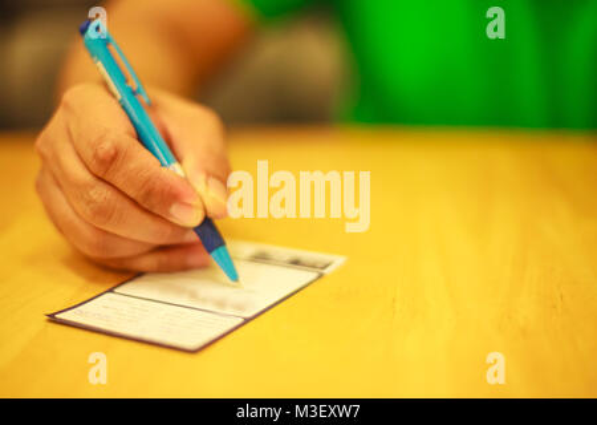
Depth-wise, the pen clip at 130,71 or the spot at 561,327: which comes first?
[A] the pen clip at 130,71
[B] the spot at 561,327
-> B
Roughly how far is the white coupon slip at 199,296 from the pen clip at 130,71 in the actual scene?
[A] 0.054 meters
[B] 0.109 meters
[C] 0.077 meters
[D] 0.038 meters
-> B
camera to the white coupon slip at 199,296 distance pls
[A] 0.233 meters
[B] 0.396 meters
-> B
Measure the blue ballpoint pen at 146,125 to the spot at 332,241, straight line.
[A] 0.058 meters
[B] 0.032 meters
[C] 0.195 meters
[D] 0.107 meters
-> D
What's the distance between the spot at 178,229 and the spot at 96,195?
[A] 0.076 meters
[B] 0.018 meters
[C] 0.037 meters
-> C
